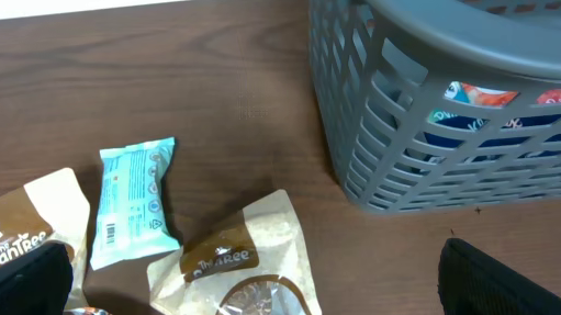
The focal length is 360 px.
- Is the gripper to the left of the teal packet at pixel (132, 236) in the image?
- no
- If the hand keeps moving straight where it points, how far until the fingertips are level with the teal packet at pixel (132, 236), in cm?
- 19.1 centimetres
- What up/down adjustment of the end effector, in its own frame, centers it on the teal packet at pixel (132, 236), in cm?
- 15.9 centimetres down
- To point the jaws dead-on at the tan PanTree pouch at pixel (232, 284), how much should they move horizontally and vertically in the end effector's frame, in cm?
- 0.5 centimetres left, 16.5 centimetres down
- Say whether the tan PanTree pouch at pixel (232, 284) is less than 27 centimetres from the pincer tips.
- yes
